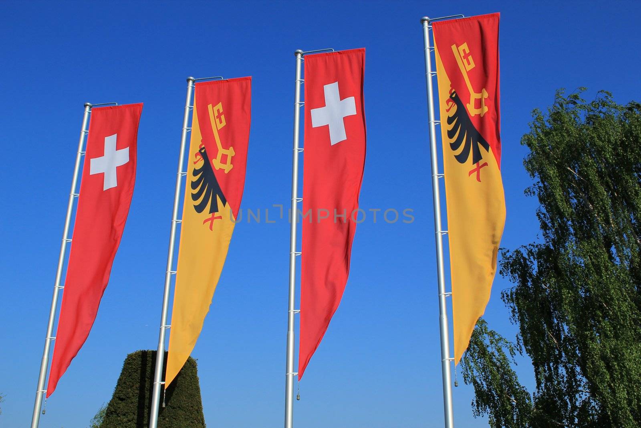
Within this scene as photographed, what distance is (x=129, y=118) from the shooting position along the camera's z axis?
12711 millimetres

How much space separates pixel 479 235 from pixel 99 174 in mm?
9187

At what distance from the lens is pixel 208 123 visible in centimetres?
1187

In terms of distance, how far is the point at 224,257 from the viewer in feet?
35.4

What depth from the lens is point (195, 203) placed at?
37.4 feet

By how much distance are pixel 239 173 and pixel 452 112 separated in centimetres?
459

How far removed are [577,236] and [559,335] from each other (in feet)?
10.7

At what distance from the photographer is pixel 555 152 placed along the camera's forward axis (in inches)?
707

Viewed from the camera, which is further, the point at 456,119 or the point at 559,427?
the point at 559,427

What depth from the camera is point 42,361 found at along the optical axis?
1210 cm

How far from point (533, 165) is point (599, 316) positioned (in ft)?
19.7

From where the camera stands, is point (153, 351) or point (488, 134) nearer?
point (488, 134)

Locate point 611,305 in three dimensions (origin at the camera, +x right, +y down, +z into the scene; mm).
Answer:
(8418, 2630, 14906)

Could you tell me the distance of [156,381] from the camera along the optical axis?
35.1ft

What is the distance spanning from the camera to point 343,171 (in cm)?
991

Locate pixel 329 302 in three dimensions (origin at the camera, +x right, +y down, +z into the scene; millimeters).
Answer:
(153, 1574, 9164)

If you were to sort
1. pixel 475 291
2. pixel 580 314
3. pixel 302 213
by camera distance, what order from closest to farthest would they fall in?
pixel 475 291 < pixel 302 213 < pixel 580 314

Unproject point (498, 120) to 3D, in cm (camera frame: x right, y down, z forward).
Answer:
(318, -167, 917)

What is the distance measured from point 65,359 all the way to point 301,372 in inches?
231

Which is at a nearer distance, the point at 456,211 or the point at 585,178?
the point at 456,211

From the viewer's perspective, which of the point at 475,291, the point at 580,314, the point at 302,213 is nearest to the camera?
the point at 475,291

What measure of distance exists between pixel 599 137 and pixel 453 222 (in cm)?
1126

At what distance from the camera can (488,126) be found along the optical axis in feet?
30.0
